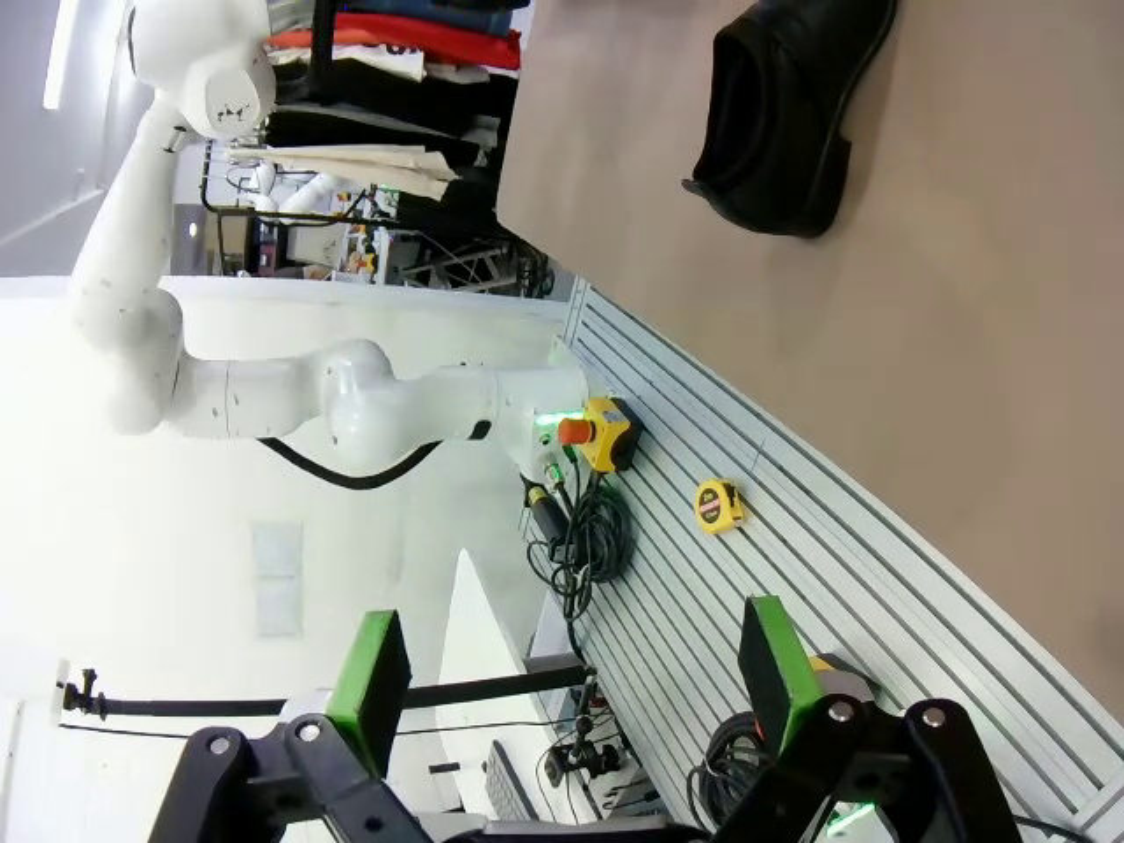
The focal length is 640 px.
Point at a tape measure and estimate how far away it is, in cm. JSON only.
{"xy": [720, 510], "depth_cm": 67.6}
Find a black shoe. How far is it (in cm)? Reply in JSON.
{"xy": [794, 57], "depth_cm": 31.3}
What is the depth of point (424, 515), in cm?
224.2
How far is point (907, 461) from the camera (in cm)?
33.9
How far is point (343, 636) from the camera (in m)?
2.32
